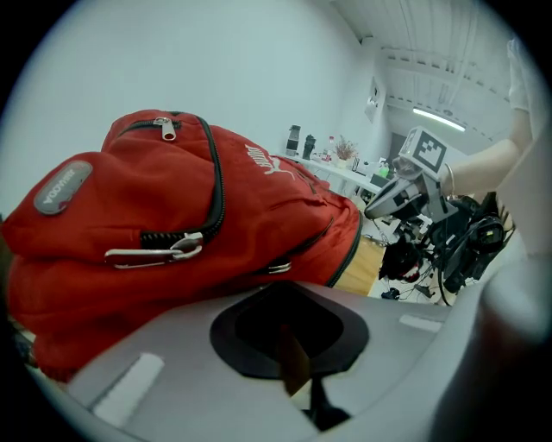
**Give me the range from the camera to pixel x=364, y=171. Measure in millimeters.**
About 1550 millimeters.

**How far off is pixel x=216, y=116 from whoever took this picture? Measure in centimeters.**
Depth: 64.7 centimeters.

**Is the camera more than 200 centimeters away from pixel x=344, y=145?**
No.

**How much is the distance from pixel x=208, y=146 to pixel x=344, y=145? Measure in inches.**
Just about 48.6 inches.

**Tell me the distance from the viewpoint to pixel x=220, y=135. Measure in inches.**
That's 5.8 inches.

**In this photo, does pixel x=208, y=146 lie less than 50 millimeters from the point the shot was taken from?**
No.

